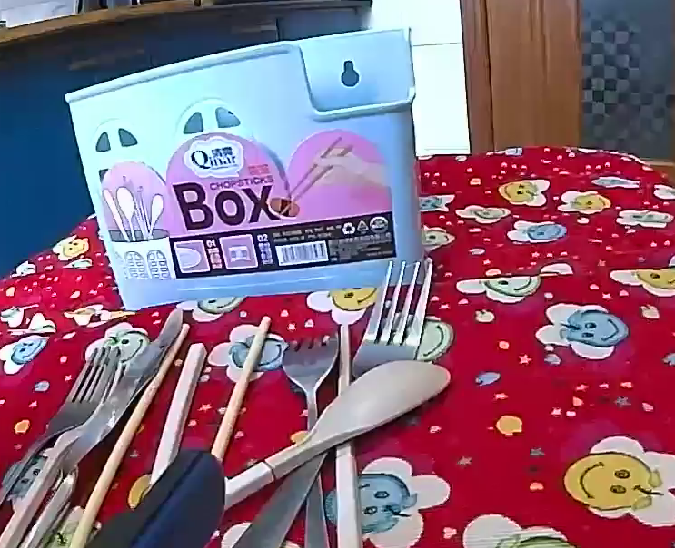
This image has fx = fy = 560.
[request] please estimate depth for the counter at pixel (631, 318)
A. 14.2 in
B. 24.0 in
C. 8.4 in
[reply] C. 8.4 in
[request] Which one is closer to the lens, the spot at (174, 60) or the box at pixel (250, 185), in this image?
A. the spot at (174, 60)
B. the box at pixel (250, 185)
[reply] B. the box at pixel (250, 185)
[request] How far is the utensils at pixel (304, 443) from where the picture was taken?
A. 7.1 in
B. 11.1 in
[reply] A. 7.1 in
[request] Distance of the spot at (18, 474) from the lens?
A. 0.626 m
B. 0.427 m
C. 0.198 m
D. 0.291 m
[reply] C. 0.198 m
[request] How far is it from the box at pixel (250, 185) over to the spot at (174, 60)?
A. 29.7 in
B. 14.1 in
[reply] A. 29.7 in
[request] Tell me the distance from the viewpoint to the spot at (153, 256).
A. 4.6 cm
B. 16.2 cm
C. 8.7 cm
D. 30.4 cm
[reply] D. 30.4 cm
